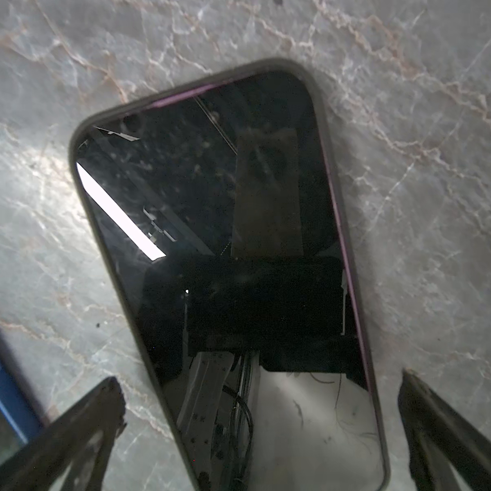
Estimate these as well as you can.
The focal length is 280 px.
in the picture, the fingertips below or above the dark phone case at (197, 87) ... below
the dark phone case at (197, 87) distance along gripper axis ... 3.4 centimeters
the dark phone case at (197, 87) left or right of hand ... left
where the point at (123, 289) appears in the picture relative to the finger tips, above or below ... above
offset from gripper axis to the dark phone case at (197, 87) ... left: 1.7 centimeters / up: 8.7 centimeters
